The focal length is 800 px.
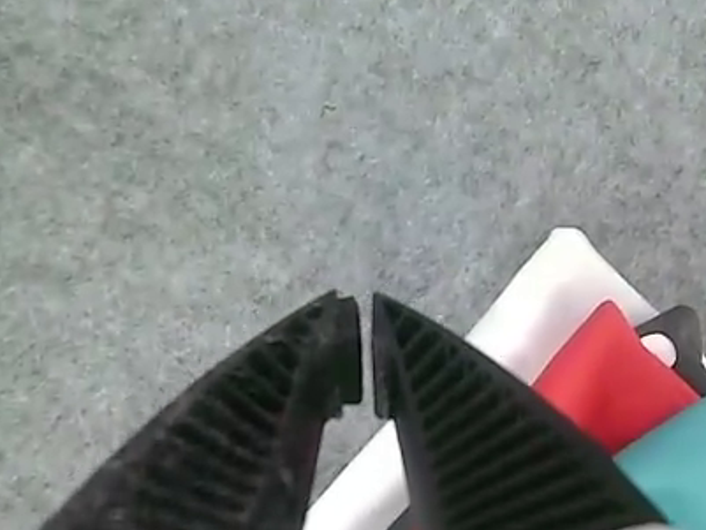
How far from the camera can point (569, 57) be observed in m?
0.224

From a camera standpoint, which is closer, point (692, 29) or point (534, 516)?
point (534, 516)

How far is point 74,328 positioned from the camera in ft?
0.705

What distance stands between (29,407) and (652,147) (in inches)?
7.41

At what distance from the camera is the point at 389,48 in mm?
215

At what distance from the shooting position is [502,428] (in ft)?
0.326

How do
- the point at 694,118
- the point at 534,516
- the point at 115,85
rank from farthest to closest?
the point at 694,118, the point at 115,85, the point at 534,516

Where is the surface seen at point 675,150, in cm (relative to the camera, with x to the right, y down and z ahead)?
(9.8, -3.5, 23.6)

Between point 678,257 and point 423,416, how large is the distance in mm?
168

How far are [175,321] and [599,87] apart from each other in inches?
5.39

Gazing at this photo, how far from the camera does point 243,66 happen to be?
21.0 centimetres

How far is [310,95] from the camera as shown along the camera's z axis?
214 mm

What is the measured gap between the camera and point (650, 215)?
238 millimetres

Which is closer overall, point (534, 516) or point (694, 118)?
point (534, 516)

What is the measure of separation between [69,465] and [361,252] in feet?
0.309

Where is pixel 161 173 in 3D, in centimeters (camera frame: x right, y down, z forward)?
(-5.0, -2.4, 21.1)

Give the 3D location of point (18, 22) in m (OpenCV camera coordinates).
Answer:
(-0.082, -0.060, 0.200)

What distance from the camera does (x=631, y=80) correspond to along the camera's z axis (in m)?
0.229

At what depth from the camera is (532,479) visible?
0.092 m

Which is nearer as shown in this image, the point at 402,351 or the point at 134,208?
the point at 402,351

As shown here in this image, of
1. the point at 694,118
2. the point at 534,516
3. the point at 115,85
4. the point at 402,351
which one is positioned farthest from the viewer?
the point at 694,118

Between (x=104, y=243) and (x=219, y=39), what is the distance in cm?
6.1

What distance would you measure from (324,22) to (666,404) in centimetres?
13.6
